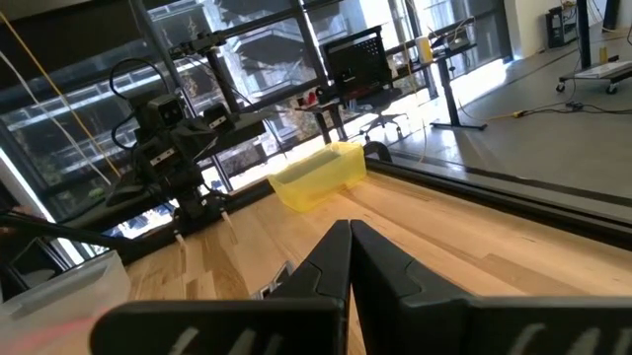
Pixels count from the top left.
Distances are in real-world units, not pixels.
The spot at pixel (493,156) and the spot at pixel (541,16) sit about 3.73m from each other.
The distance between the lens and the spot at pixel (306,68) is 3.78m.
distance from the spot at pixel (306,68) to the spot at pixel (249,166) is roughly 1.33m
